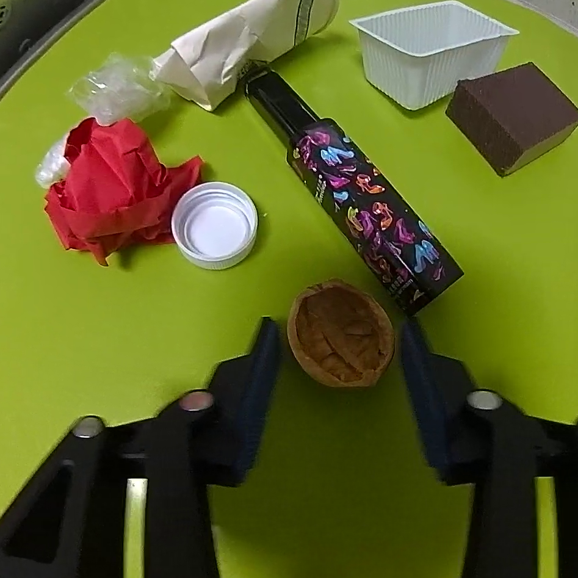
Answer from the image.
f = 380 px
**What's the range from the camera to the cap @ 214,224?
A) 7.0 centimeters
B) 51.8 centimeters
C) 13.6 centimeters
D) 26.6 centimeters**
C)

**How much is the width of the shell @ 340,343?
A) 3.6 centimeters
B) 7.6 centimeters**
A)

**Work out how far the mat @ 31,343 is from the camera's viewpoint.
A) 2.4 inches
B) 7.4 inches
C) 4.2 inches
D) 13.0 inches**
C)

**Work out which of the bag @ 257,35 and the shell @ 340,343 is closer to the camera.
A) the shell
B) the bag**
A)

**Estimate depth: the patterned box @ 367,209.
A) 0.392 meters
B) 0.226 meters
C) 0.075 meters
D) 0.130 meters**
D)

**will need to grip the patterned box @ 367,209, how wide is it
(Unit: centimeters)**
2.5 centimeters

